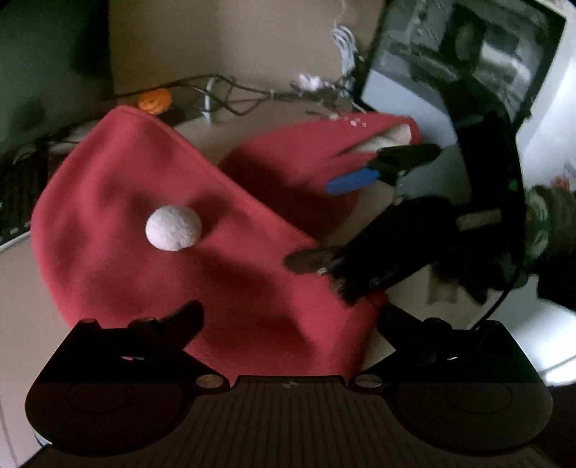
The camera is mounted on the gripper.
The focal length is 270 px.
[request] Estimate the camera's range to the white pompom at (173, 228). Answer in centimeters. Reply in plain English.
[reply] The white pompom at (173, 228) lies at roughly 18.2 cm from the camera.
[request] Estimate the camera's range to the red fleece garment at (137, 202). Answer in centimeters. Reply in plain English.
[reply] The red fleece garment at (137, 202) lies at roughly 20.2 cm from the camera.
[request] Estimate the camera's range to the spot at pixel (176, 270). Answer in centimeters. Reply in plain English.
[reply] The spot at pixel (176, 270) lies at roughly 19.1 cm from the camera.
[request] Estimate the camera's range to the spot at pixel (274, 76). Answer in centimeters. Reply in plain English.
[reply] The spot at pixel (274, 76) lies at roughly 48.2 cm from the camera.
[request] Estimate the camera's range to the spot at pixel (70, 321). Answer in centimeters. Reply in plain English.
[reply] The spot at pixel (70, 321) lies at roughly 14.7 cm from the camera.
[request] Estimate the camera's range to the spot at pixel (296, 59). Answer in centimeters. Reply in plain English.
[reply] The spot at pixel (296, 59) lies at roughly 47.0 cm from the camera.
